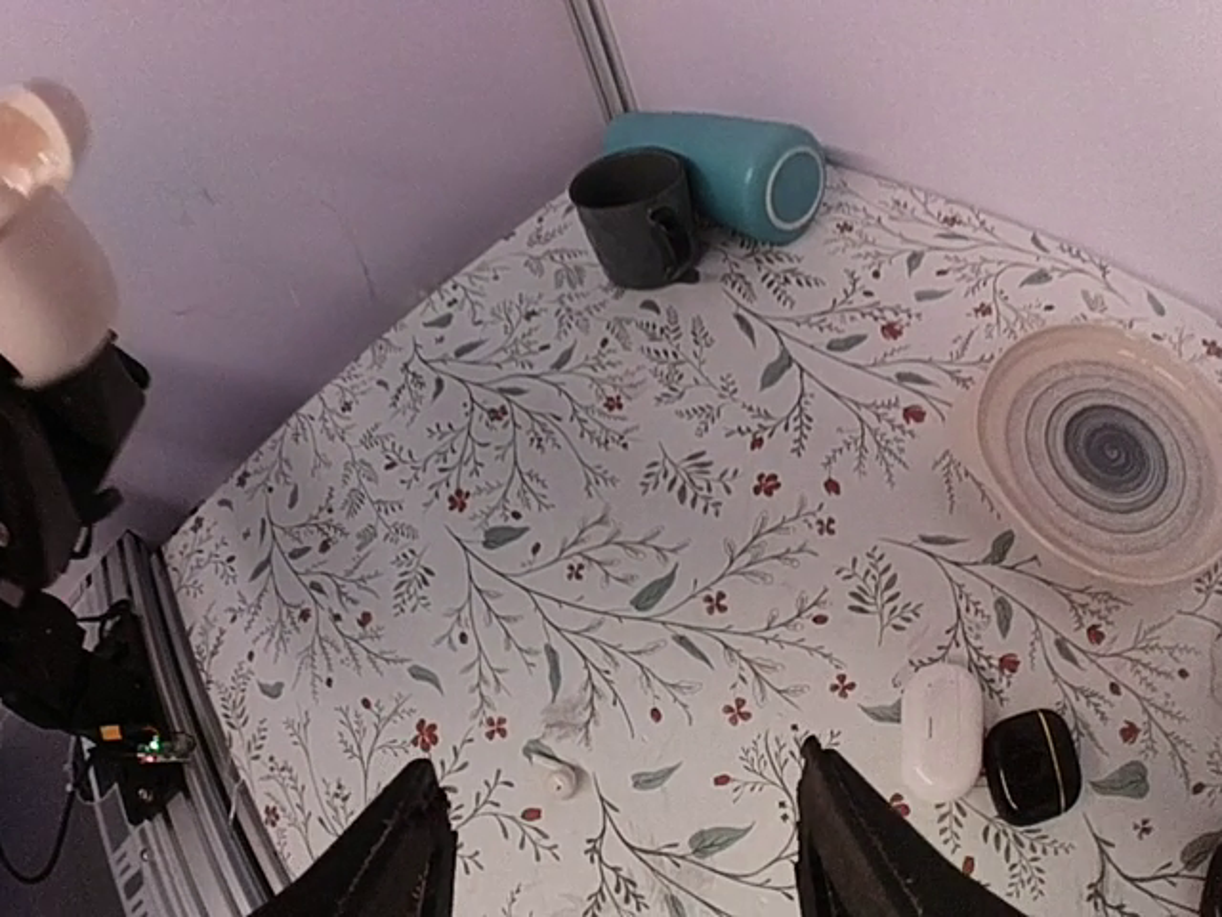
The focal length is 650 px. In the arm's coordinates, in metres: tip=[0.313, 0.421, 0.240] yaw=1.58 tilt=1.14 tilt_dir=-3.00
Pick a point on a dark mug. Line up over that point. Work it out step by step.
Dark mug: pixel (663, 253)
Going straight down, the gripper lands at: (758, 854)
Offset right in the picture ≈ -0.007 m
Offset up in the picture ≈ 0.401 m
Picture right, in the arm's axes = (cos(yaw), sin(yaw)) = (cos(1.58), sin(1.58)) = (-0.009, 1.000)
Picture up, in the arm's axes = (-sin(yaw), cos(yaw)) = (-1.000, -0.009)
Move = offset right * picture right + offset up * picture up = -0.007 * (-0.009, 1.000) + 0.401 * (-1.000, -0.009) = (-0.401, -0.011) m
New position = tip + move = (0.313, 0.421) + (-0.401, -0.011) = (-0.088, 0.410) m
Length of the move = sqrt((-0.401)^2 + (-0.011)^2) = 0.401 m
Lined up before moving (within 0.02 m)? 0.401 >= 0.02, so no
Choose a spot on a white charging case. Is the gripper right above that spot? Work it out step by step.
White charging case: pixel (944, 702)
Going straight down, the gripper lands at: (758, 854)
Offset right in the picture ≈ 0.094 m
Offset up in the picture ≈ 0.053 m
Picture right, in the arm's axes = (cos(yaw), sin(yaw)) = (cos(1.58), sin(1.58)) = (-0.009, 1.000)
Picture up, in the arm's axes = (-sin(yaw), cos(yaw)) = (-1.000, -0.009)
Move = offset right * picture right + offset up * picture up = 0.094 * (-0.009, 1.000) + 0.053 * (-1.000, -0.009) = (-0.054, 0.094) m
New position = tip + move = (0.313, 0.421) + (-0.054, 0.094) = (0.259, 0.515) m
Length of the move = sqrt((-0.054)^2 + 0.094^2) = 0.108 m
Lined up (within 0.02 m)? 0.108 >= 0.02, so no
